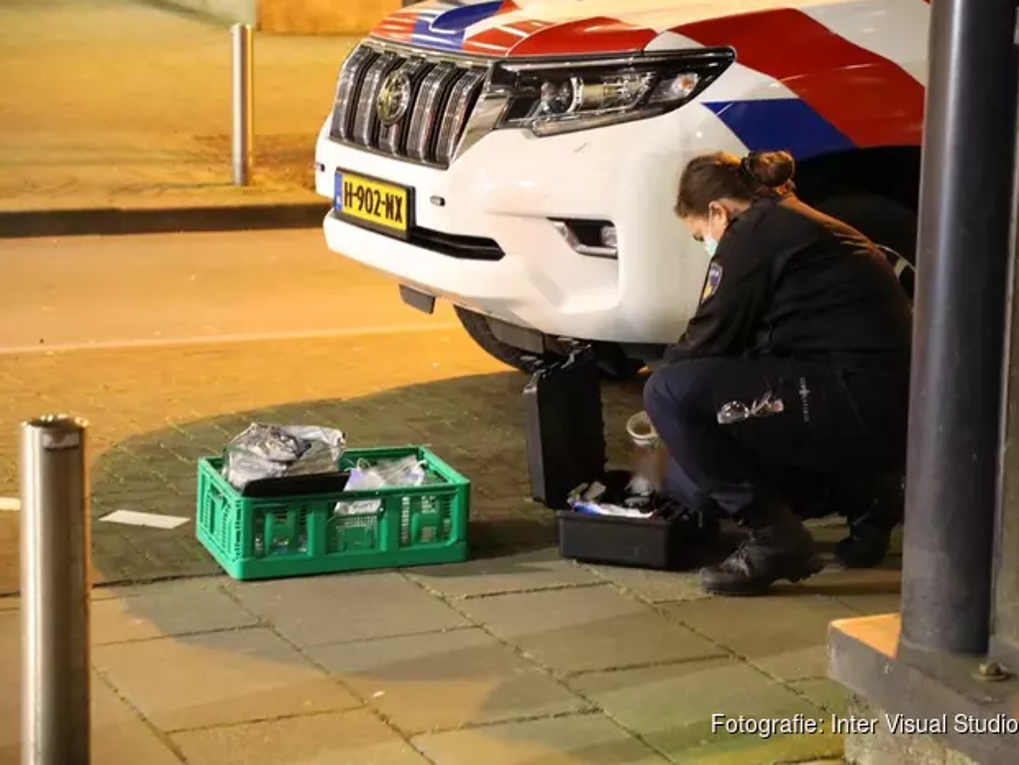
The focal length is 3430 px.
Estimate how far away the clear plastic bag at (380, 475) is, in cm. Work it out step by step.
Edge pixels: (348, 476), (425, 470)
Physical size ≈ 21.7 cm
Size in the image = √((425 - 348)² + (476 - 470)²) = 77 px
Distance from the camera = focal length · physical size / size in the image = 3430 · 21.7 / 77 = 966.6 cm
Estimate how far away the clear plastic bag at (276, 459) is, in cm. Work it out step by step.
Edge pixels: (223, 460), (345, 439)
Physical size ≈ 33.7 cm
Size in the image = √((345 - 223)² + (460 - 439)²) = 124 px
Distance from the camera = focal length · physical size / size in the image = 3430 · 33.7 / 124 = 932.2 cm
